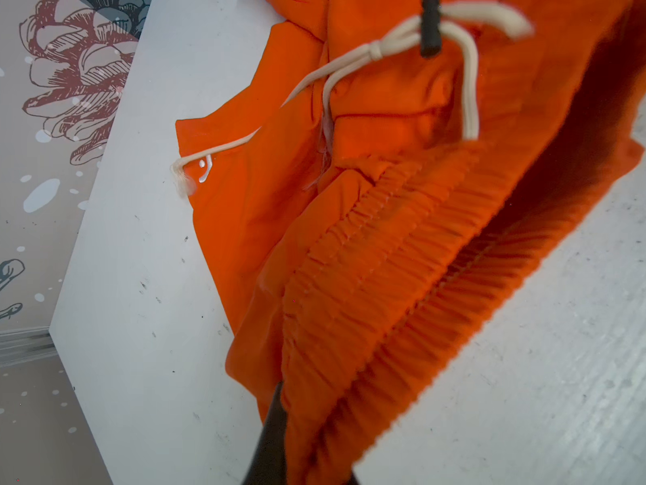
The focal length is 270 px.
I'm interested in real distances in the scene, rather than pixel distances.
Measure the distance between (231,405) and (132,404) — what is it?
0.588ft

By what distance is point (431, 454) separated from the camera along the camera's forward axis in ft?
0.604

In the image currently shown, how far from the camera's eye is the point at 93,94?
0.397 metres

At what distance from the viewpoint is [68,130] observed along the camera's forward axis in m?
0.392

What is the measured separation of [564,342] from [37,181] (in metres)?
0.642

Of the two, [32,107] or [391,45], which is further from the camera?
[32,107]

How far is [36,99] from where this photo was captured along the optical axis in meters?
0.351

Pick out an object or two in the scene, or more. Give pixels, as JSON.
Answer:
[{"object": "gathered waistband", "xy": [393, 260]}]

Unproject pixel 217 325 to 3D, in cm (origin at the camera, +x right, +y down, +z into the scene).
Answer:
(-11.0, 8.0, 27.2)

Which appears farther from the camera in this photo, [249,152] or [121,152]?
[121,152]

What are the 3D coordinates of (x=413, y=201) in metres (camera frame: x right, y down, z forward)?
(0.028, -0.012, 0.090)

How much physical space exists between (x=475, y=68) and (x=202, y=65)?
12.41 inches

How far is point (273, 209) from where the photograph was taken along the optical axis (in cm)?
21.5

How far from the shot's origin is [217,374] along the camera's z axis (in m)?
0.268

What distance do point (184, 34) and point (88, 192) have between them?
1.042 ft

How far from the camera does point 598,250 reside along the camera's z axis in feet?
0.515

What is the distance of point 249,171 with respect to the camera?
0.218 metres
